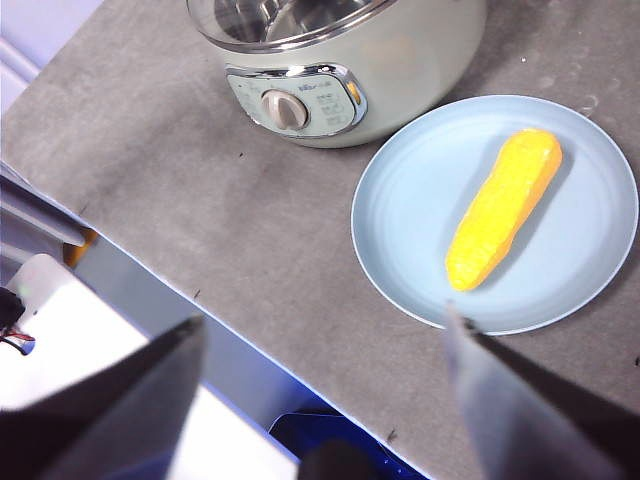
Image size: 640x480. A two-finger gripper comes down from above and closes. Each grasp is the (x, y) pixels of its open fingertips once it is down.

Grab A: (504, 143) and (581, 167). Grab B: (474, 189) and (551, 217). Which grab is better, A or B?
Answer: B

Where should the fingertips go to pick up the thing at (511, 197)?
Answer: [[463, 206], [538, 236]]

